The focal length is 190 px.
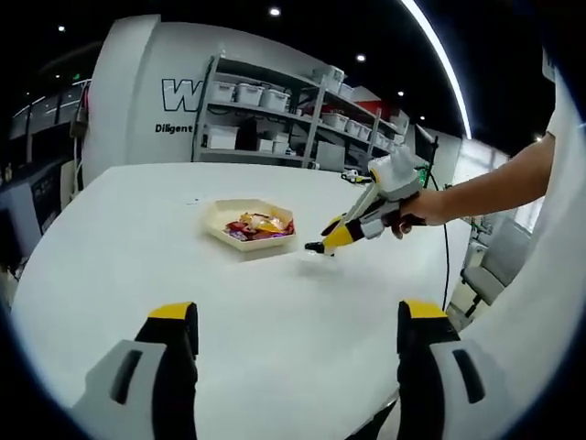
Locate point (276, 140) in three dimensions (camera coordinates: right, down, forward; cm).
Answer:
(-28.4, -111.1, 255.5)

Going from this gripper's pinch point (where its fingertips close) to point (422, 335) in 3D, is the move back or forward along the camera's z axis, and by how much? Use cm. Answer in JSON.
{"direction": "back", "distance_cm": 6.1}

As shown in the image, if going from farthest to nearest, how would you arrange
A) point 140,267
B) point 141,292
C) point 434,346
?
point 140,267 → point 141,292 → point 434,346

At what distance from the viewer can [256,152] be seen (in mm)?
2309

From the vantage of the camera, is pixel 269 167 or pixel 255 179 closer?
pixel 255 179

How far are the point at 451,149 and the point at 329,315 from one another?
20.890 ft

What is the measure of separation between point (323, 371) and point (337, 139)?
3794 millimetres

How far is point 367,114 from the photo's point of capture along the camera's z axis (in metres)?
3.10

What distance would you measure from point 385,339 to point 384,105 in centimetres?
521.2

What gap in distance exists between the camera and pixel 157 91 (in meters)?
1.56

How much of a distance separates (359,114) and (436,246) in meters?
3.50

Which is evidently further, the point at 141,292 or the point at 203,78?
the point at 203,78

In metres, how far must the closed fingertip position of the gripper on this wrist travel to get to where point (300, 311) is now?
0.15

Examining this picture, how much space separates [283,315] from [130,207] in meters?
0.48

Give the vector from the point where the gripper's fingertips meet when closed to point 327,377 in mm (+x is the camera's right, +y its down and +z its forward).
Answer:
(36, 122, 35)

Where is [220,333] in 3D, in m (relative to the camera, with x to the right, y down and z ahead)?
(-0.090, 0.133, 0.187)

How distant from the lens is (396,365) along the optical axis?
0.569ft

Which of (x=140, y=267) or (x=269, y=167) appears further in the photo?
(x=269, y=167)

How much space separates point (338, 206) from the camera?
0.73 meters

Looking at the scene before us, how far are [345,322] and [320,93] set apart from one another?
111.93 inches

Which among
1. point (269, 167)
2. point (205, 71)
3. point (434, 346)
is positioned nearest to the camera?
point (434, 346)

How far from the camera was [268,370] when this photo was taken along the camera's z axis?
0.16 meters

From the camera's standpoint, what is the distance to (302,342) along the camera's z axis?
20.2cm

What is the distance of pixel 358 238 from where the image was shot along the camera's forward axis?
288mm

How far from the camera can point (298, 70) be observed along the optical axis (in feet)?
8.19

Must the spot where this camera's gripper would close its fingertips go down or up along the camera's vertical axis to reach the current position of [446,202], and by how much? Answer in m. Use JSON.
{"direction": "up", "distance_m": 0.079}

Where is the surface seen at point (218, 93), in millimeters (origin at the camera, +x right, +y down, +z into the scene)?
(-881, -1418, 1697)
